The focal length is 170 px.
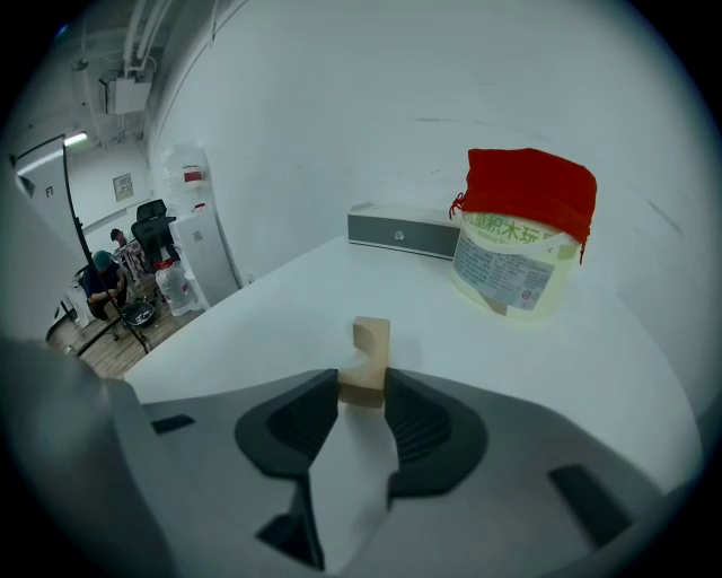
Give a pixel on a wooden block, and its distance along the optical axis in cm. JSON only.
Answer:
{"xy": [368, 341], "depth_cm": 13.3}

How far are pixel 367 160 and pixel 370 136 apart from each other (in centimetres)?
6.8

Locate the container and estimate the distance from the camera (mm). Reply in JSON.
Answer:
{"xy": [517, 251], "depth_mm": 139}

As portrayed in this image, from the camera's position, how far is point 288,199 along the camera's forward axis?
0.578 meters

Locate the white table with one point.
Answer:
[609, 394]

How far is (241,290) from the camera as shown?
22.5 centimetres

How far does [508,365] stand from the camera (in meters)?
0.121

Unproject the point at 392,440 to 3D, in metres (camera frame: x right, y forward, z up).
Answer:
(0.020, 0.085, -0.096)

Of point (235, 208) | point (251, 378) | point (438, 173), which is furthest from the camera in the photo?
point (235, 208)

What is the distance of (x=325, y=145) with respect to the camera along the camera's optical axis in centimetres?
42.2

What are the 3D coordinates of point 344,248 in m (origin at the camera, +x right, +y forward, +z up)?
(-0.034, 0.357, 0.083)

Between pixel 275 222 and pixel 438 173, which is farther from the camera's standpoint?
pixel 275 222

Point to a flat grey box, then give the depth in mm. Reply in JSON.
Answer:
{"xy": [404, 230], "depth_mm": 319}

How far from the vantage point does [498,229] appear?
0.491 feet

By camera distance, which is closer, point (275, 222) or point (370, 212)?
point (370, 212)

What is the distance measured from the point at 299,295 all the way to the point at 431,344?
169 millimetres

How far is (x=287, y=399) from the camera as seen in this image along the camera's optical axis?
0.062 meters

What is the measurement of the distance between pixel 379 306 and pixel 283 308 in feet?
0.378

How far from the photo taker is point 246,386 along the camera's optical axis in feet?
0.373

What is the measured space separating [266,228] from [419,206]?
2.179 feet

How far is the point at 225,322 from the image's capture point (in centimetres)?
17.0
